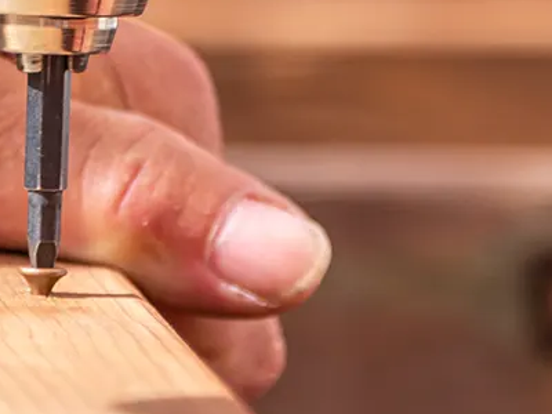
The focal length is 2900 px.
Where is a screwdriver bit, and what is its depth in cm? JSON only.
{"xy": [46, 167], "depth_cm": 43.8}
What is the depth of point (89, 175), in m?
0.51
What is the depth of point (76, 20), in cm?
42.2
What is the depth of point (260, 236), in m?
0.49
